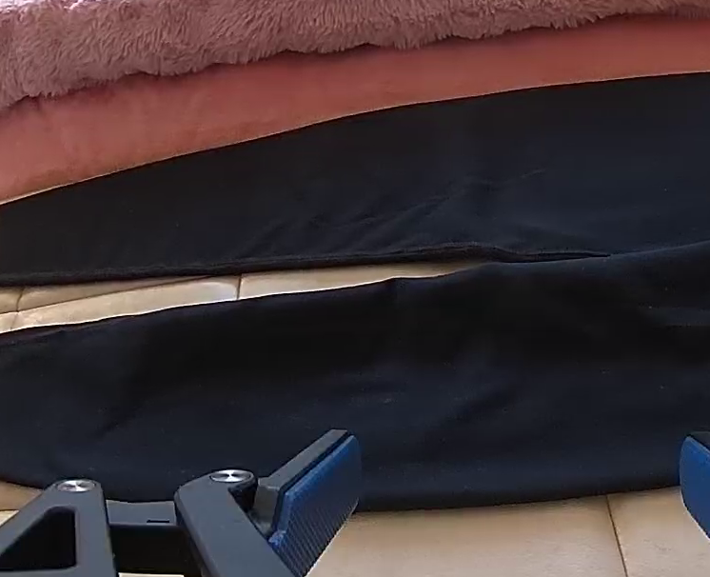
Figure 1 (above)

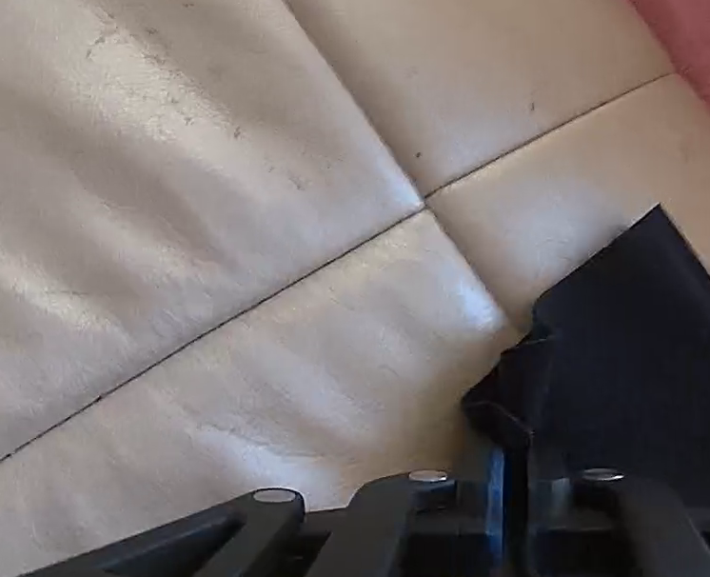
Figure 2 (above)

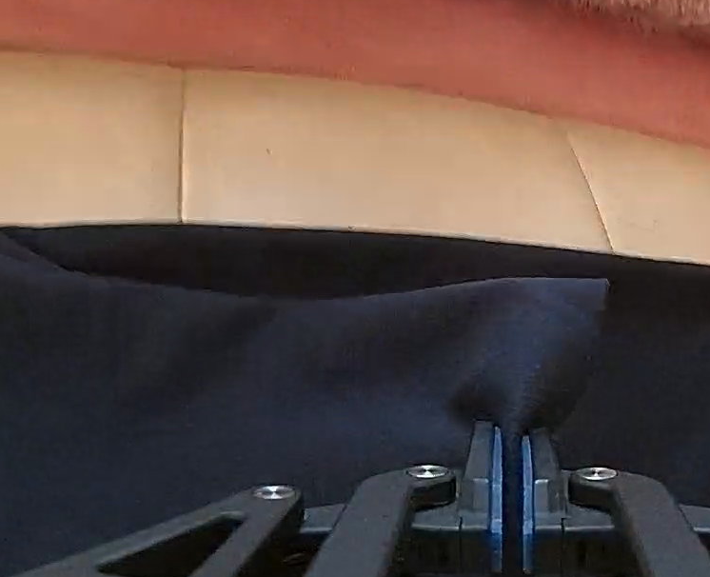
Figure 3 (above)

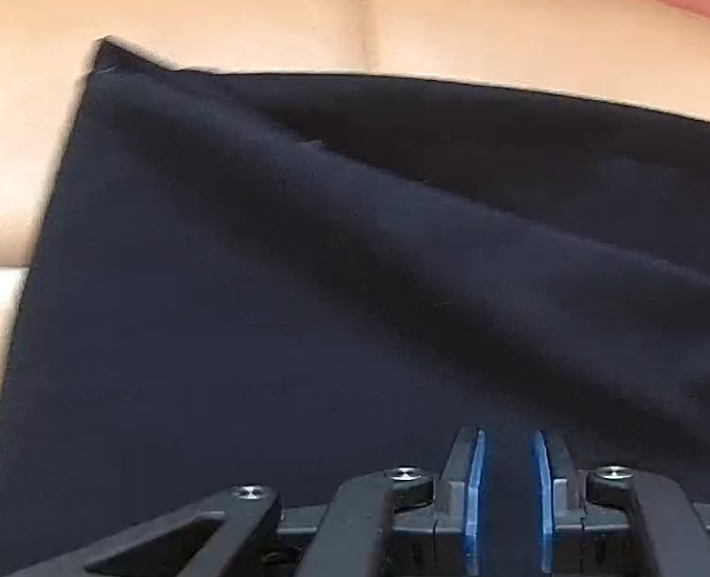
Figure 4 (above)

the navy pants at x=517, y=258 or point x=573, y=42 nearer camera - The navy pants at x=517, y=258
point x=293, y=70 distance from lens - 0.225 meters
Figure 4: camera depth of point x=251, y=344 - 0.188 meters
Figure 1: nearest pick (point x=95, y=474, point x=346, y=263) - Point x=95, y=474
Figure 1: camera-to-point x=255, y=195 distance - 0.516 meters
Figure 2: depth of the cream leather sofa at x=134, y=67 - 0.195 meters
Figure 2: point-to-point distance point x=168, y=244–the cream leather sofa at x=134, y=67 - 0.056 meters
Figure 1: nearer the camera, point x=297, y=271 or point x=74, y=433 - Point x=74, y=433
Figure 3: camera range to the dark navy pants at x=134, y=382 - 0.202 meters
